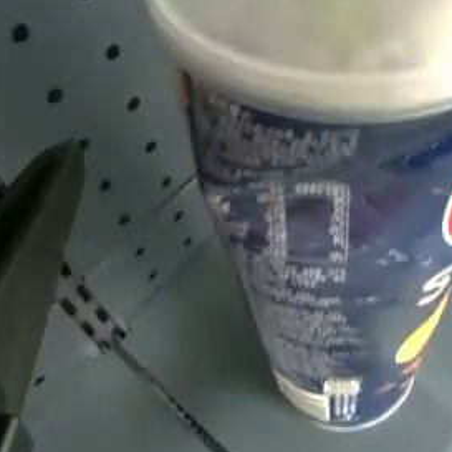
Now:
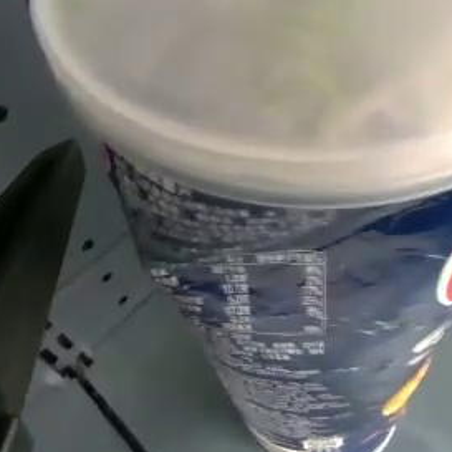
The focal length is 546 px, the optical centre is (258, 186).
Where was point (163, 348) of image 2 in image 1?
[189, 319]
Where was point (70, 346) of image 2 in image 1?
[106, 319]
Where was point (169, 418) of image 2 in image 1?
[200, 380]
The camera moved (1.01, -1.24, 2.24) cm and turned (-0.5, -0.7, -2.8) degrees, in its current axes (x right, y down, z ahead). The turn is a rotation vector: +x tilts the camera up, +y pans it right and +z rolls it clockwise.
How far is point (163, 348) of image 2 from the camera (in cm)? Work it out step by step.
In image 1: (189, 319)
Lens distortion: small
Without the rotation = (189, 319) rotated by (0.5, 0.7, 2.8) degrees = (190, 310)
Disparity in y = 310 - 348 = -38 px
Pixels from centre = 310 - 186 = 124 px
Depth = (focal length × move down - pixels from centre × move ahead) / disparity = (546 × (-1.24) - 124 × 2.24) / (-38) = (-677.04 - 277.76) / (-38) = -954.8 / (-38) = 25.1 cm
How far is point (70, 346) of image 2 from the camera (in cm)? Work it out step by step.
In image 1: (106, 319)
Lens distortion: small
Without the rotation = (106, 319) rotated by (0.5, 0.7, 2.8) degrees = (107, 306)
Disparity in y = 306 - 346 = -40 px
Pixels from centre = 306 - 186 = 120 px
Depth = (focal length × move down - pixels from centre × move ahead) / disparity = (546 × (-1.24) - 120 × 2.24) / (-40) = (-677.04 - 268.8) / (-40) = -945.84 / (-40) = 23.6 cm
